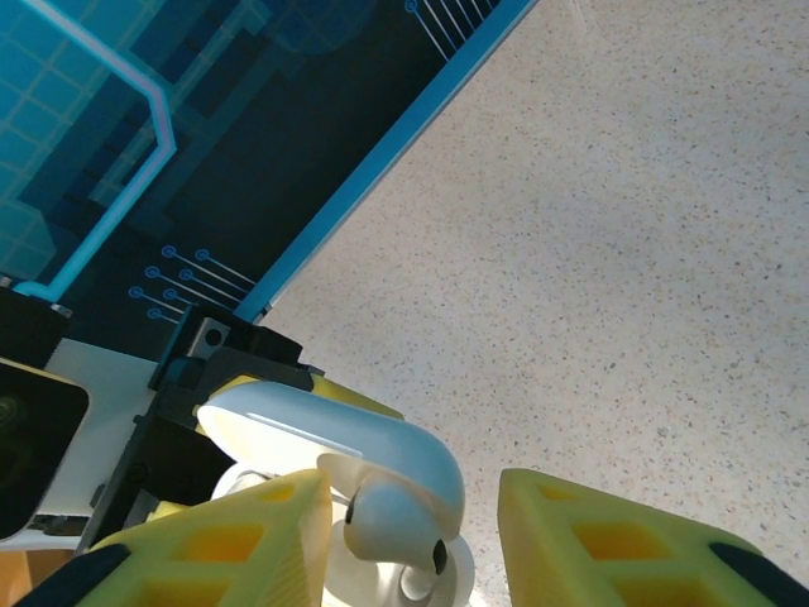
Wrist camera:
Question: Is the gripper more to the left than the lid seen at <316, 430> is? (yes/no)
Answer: No

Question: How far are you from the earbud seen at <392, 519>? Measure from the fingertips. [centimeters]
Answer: The earbud seen at <392, 519> is 0.6cm away.

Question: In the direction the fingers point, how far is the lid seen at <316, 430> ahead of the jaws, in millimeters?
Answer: 12mm.

